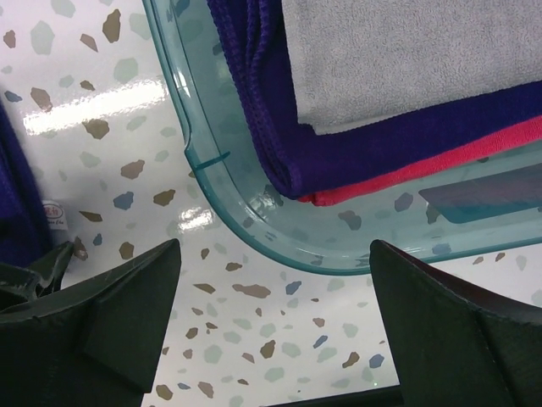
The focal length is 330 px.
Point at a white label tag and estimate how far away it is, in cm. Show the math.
Position in the image: (55, 214)
Edges: (51, 200), (59, 229)
Span in pixels = sqrt((59 - 51)^2 + (229 - 200)^2) = 30 px
Actual span ≈ 2.3 cm
Distance from the camera = focal length * actual span / span in pixels = 330 * 2.3 / 30 = 25.3 cm
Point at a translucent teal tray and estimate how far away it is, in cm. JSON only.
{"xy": [320, 241], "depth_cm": 26.0}
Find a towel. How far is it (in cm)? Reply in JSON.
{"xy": [369, 59], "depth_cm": 17.5}
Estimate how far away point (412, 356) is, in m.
0.10
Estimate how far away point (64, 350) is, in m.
0.07
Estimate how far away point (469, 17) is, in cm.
16.8
